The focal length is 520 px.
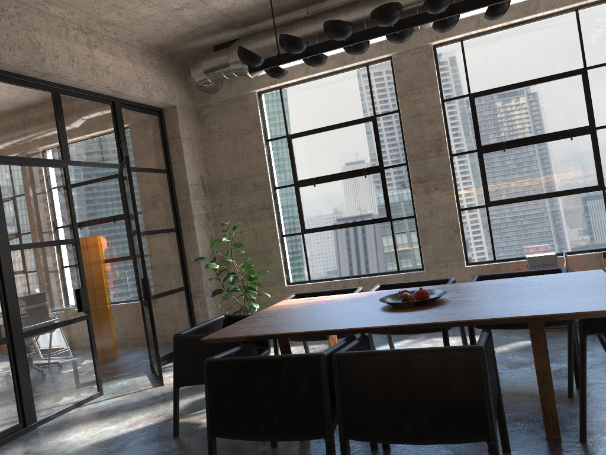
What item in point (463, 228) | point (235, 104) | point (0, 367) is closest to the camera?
point (0, 367)

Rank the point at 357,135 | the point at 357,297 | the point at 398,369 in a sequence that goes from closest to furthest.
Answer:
the point at 398,369 < the point at 357,297 < the point at 357,135

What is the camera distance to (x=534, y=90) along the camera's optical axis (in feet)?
18.4

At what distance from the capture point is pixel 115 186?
25.5 ft

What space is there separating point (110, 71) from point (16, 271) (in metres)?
2.37

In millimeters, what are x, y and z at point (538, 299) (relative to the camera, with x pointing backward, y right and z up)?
(-2915, 1306, -399)

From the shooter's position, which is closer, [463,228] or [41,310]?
[41,310]

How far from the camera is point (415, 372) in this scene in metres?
2.34

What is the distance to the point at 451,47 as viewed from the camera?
5.89 meters

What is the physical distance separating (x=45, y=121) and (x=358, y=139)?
134 inches

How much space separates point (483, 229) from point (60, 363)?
179 inches

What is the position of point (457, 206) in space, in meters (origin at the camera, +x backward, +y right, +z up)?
(-5.95, 1.75, 0.24)

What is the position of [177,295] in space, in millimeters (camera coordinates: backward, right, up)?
(-6551, -1570, -846)

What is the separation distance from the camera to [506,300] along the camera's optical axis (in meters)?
3.03

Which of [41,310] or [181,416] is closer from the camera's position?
[181,416]

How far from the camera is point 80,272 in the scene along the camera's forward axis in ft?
17.0

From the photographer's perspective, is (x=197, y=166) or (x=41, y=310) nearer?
(x=41, y=310)

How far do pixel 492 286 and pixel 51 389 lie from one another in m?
3.85

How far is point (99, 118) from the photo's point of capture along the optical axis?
573cm

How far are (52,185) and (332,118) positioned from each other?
3.25m

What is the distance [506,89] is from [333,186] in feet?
7.34

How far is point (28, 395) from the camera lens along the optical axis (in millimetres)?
4433

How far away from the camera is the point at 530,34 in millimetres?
5586
